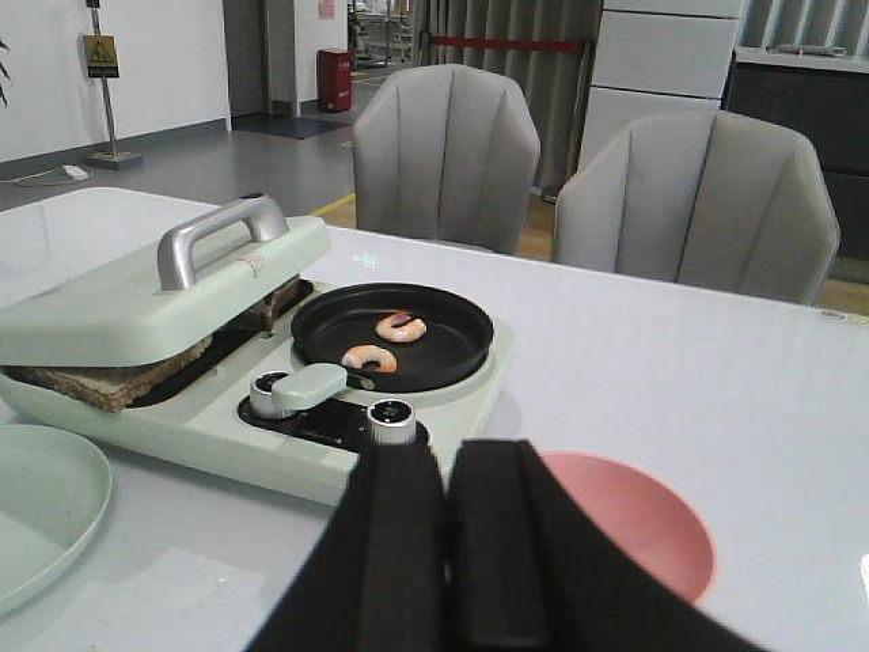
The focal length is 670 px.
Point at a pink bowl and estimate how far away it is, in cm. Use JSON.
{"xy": [638, 531], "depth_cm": 41.9}
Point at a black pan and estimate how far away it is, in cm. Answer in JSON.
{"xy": [441, 344], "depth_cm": 56.5}
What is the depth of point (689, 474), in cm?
51.6
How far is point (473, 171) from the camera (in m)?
1.81
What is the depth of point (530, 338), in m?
0.71
